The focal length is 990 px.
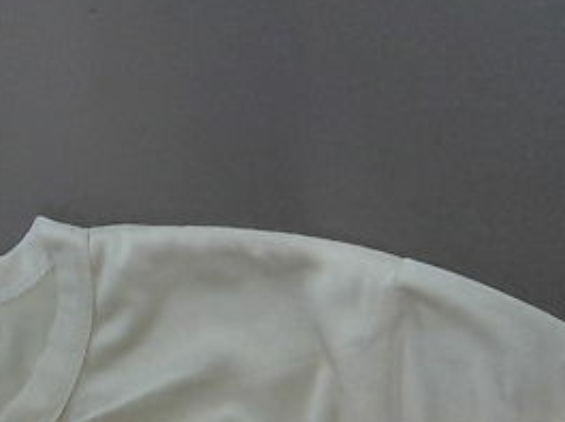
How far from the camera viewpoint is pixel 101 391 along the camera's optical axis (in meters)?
0.352

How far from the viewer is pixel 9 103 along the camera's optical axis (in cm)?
37.2

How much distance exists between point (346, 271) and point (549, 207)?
0.219 feet

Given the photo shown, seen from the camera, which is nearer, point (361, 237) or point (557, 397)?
point (557, 397)

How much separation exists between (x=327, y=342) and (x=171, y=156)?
0.086 meters

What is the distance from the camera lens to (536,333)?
30.2 cm

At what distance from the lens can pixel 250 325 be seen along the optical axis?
0.334 m

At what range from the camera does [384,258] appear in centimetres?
31.8

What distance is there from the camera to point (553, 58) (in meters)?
0.308

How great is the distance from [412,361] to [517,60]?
0.100 meters

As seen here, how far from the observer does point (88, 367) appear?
35.4 centimetres

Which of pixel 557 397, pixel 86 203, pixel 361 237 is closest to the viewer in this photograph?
pixel 557 397

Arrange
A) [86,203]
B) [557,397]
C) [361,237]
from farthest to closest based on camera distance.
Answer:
[86,203], [361,237], [557,397]

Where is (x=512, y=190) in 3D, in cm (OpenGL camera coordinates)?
(7.2, 0.7, -31.2)

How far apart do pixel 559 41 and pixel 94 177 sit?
16.9cm

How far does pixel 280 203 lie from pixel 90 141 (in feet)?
0.254

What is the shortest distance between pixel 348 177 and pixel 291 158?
21 mm

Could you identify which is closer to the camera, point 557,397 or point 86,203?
point 557,397

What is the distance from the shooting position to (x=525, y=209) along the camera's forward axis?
1.017ft

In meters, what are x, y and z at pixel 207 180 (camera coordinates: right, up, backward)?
(-0.026, 0.011, -0.345)

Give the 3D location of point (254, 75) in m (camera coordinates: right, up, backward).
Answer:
(-0.010, 0.047, -0.341)

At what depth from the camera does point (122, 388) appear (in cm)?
34.9

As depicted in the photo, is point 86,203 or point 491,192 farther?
point 86,203
